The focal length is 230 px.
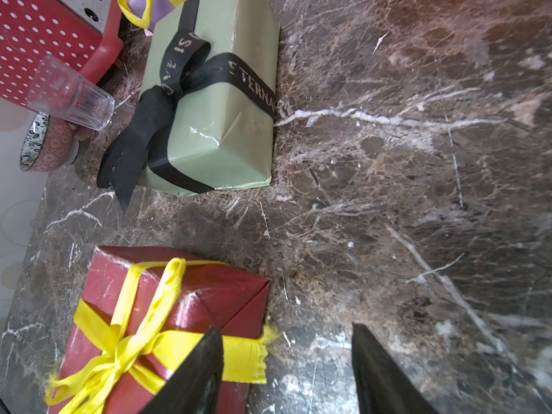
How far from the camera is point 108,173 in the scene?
8.09 inches

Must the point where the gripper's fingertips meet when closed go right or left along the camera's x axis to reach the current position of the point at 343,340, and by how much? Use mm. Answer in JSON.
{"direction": "right", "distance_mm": 40}

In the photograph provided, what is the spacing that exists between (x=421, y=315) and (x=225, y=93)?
186 mm

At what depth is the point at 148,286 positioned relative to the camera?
0.491ft

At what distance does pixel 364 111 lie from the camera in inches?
7.05

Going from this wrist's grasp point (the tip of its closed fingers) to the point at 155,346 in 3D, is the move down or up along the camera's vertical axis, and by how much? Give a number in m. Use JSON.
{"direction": "down", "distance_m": 0.021}

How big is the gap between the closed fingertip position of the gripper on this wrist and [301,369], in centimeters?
9.2

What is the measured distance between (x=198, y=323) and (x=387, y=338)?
114mm

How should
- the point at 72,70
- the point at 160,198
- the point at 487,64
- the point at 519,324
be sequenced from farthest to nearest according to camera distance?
the point at 72,70, the point at 160,198, the point at 487,64, the point at 519,324

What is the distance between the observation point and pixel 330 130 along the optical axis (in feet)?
0.628

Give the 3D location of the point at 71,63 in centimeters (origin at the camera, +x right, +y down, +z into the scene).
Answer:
(-36.2, -23.9, 42.8)

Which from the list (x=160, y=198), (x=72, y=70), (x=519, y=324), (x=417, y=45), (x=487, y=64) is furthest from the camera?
(x=72, y=70)

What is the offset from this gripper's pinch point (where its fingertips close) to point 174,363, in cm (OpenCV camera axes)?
(-5.8, 2.6, 2.9)

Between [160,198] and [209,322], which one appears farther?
[160,198]

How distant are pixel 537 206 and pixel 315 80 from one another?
0.175 metres

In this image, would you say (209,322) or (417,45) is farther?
(417,45)

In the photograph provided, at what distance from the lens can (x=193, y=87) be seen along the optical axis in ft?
0.598

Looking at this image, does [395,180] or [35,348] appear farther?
[35,348]

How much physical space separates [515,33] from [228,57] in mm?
188

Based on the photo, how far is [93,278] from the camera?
18.9cm

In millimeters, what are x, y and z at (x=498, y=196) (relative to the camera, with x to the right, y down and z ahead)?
(127, -6, 126)

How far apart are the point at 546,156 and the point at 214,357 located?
18.9 cm

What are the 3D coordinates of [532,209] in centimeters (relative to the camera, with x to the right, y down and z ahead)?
(13.8, 0.1, 11.7)

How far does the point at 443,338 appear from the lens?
127mm

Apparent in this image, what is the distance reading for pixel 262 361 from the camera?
127mm

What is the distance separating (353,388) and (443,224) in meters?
0.111

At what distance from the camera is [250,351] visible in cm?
12.7
